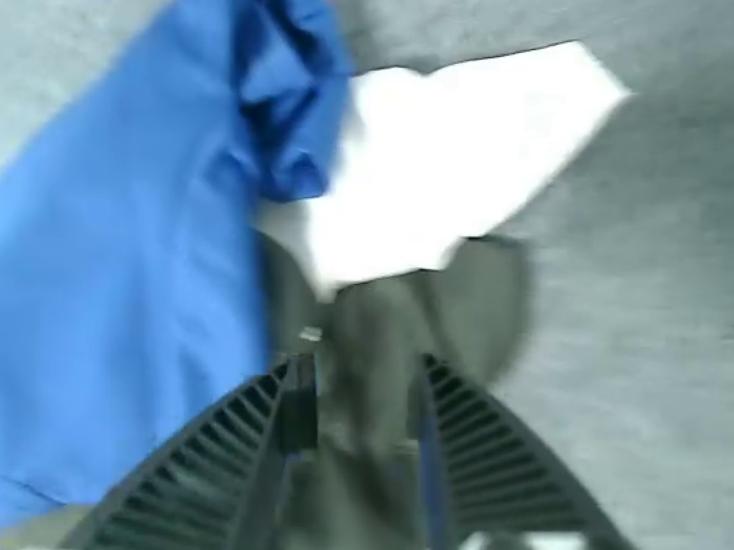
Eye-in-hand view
> depth from camera for the blue shirt seen at <95, 334>
I need it in cm.
20.8
> depth from camera for the point at <156, 194>
I need it in cm.
21.1
> depth from camera for the dark shirt seen at <475, 308>
I need it in cm.
24.4
> depth from camera for the white shirt seen at <461, 159>
I need it in cm.
24.4
> depth from camera for the point at <80, 547>
I need it in cm.
7.7
